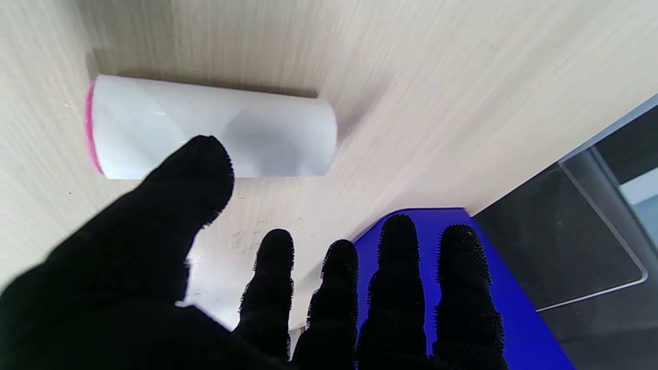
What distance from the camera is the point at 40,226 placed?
197 mm

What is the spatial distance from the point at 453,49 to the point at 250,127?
123mm

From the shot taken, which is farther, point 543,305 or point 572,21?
point 543,305

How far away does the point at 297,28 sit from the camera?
0.415ft

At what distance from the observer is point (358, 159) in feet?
0.740

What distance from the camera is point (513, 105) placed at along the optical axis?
216 millimetres

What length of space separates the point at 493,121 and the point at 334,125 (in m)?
0.160

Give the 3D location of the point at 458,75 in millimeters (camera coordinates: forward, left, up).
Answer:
(176, -86, 74)

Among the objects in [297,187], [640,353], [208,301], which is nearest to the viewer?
[297,187]

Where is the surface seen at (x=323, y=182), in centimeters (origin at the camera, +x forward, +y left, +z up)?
(24.1, -0.1, 0.9)

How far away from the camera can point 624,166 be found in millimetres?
329

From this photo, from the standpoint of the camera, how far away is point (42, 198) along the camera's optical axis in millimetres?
175

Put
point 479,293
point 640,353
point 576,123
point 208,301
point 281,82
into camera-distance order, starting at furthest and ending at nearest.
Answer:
point 208,301
point 640,353
point 576,123
point 281,82
point 479,293

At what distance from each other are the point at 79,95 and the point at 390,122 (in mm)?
174

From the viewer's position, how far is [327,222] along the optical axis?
314mm

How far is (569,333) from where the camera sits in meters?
0.366

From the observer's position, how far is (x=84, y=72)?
0.120 meters

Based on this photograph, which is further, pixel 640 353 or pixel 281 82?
pixel 640 353

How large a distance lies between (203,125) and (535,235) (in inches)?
18.85

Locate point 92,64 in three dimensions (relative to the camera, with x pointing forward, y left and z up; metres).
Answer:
(0.118, 0.098, 0.055)

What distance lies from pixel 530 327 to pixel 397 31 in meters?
0.330

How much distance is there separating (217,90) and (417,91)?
122mm

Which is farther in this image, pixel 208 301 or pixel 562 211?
pixel 208 301
